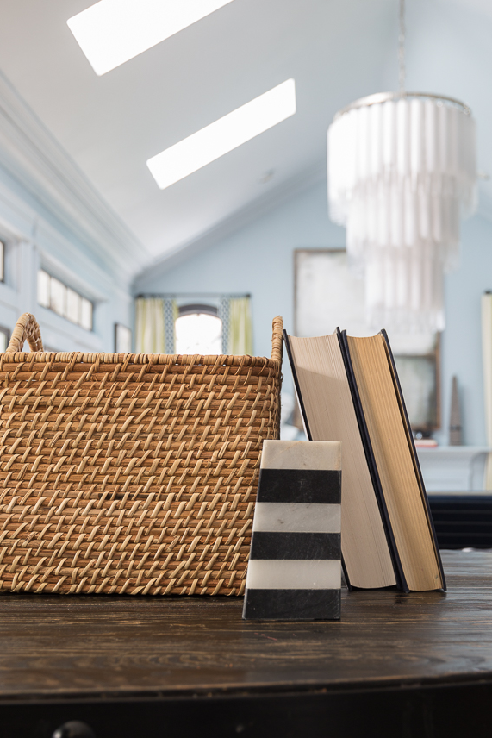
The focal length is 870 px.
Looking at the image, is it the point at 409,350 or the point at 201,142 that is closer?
the point at 201,142

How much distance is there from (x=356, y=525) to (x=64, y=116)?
14.2 ft

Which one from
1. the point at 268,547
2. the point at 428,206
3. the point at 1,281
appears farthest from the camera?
the point at 1,281

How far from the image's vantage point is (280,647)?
19.7 inches

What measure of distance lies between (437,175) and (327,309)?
367 cm

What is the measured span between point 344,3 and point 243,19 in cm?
99

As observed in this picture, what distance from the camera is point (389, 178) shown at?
13.5ft

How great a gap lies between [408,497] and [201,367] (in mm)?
219

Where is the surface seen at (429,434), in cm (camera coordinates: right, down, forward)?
(159, 57, 750)

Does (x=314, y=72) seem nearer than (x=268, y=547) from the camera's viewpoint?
No

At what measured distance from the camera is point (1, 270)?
5.02m

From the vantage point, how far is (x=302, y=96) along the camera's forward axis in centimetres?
615

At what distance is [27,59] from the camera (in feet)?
13.7

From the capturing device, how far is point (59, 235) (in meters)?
5.67

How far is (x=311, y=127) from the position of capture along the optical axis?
6.83 meters

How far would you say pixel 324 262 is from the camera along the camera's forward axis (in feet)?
25.5

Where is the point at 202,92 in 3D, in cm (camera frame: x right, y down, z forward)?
(-25, -160, 519)

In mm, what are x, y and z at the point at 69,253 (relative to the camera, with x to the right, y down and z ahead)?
(-1164, -761, 5921)

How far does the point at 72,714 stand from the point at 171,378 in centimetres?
36

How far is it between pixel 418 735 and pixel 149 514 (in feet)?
1.12

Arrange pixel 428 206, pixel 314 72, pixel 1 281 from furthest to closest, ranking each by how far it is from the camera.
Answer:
pixel 314 72 → pixel 1 281 → pixel 428 206

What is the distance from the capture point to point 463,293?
302 inches
